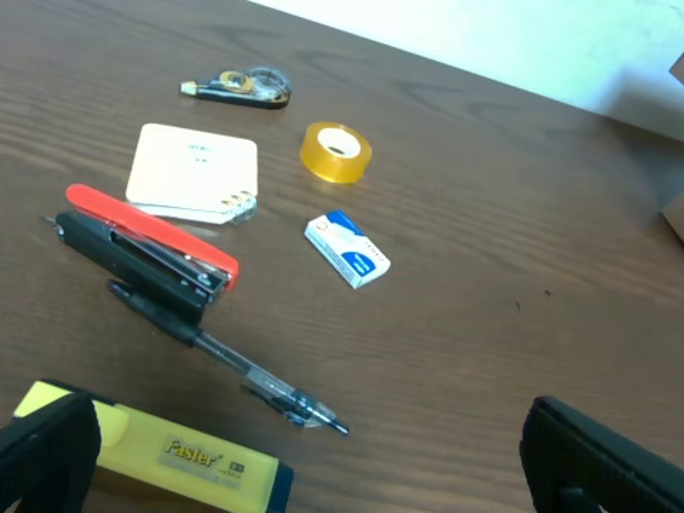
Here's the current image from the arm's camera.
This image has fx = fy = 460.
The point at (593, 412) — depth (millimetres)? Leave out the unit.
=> 304
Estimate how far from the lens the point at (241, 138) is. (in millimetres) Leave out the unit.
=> 358
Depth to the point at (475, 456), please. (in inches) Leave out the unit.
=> 10.0
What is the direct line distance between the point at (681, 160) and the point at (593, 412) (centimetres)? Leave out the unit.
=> 54.0
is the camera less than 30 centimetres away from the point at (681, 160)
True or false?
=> False
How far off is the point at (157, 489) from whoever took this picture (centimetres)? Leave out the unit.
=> 18.5
